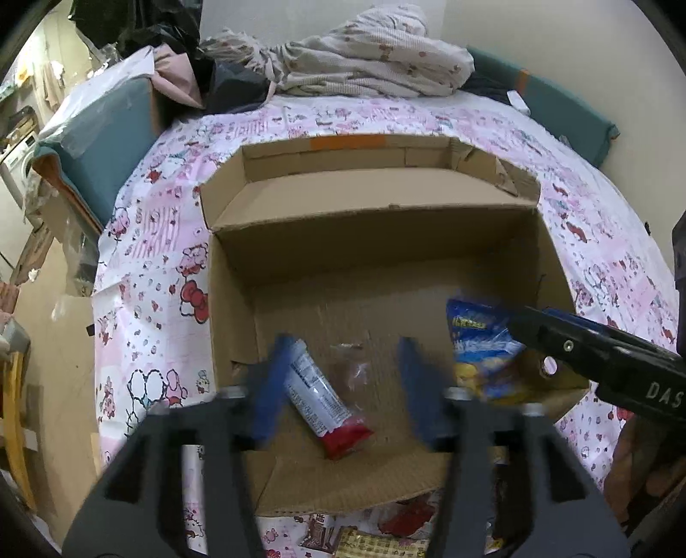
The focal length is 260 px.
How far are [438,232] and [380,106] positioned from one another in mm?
614

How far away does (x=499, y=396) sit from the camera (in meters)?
0.216

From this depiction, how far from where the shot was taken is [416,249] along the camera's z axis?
0.793ft

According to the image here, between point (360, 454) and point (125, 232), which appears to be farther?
point (125, 232)

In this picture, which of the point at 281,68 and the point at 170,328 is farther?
the point at 281,68

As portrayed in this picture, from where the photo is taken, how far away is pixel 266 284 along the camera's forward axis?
0.807 ft

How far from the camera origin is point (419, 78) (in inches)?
28.17

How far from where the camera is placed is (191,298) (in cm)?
27.3

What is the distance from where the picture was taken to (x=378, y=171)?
0.287 metres

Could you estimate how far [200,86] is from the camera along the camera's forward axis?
2.019 ft

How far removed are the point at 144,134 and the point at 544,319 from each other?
0.803m

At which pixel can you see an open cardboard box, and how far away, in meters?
[377, 241], 0.212 meters

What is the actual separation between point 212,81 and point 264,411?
2.753 ft

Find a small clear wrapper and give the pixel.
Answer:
(354, 365)

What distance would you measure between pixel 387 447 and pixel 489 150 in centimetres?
62.4

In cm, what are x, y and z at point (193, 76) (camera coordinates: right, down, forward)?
(-49.5, -64.9, 57.2)

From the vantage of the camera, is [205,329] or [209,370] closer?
[209,370]

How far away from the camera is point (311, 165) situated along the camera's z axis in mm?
310

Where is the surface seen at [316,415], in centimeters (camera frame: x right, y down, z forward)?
(-2.3, 11.7, 19.8)

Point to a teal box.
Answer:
(107, 142)
